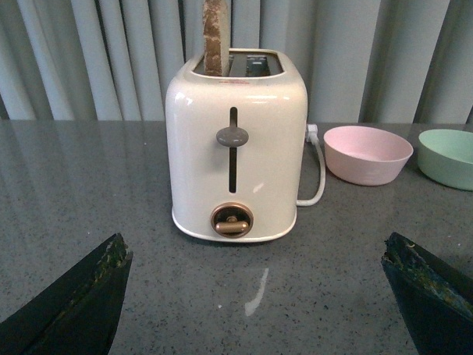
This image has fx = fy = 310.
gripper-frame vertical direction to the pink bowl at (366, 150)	down
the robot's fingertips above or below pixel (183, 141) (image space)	below
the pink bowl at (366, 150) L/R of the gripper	right
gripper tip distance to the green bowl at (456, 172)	41.1 cm
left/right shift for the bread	left by 1.5 cm
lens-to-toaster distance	24.3 cm
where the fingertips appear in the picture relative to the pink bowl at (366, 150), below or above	below
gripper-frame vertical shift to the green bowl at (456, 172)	down by 12.7 cm
